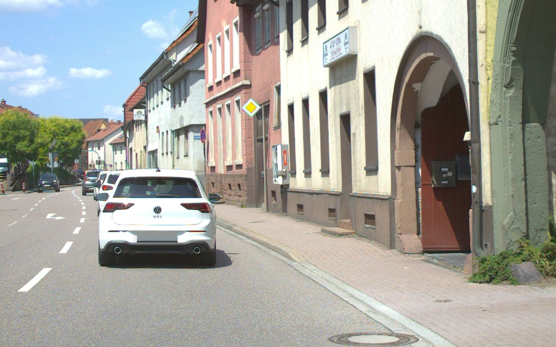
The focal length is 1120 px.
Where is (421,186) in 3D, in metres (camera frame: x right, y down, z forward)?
(2.26, 0.20, 17.76)

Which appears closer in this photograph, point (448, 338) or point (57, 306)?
point (448, 338)

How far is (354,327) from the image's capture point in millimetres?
10470

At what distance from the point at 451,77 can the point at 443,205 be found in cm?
204

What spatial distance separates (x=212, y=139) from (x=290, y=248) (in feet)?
88.1

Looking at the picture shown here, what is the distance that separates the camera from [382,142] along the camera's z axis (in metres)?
19.9

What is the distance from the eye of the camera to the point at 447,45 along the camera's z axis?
1555 centimetres

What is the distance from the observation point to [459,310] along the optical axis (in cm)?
1131

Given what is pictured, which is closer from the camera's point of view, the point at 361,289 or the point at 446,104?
the point at 361,289

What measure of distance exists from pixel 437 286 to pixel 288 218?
14.1 m

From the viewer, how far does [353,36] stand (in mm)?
20720

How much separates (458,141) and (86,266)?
20.2ft

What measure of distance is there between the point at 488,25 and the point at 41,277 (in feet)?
21.9

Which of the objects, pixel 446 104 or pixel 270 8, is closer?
pixel 446 104

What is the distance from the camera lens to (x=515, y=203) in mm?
13098

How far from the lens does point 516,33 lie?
507 inches

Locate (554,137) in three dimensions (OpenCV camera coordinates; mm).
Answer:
(3266, -422, 13236)

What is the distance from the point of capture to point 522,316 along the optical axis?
1069 cm

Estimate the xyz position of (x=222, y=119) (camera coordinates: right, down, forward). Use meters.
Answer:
(-2.22, -2.16, 44.89)

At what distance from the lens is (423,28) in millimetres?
16511

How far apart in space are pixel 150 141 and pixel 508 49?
6566cm

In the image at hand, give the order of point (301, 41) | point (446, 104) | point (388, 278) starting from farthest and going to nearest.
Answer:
point (301, 41) > point (446, 104) > point (388, 278)

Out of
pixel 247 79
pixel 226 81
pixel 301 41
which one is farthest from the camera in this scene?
pixel 226 81
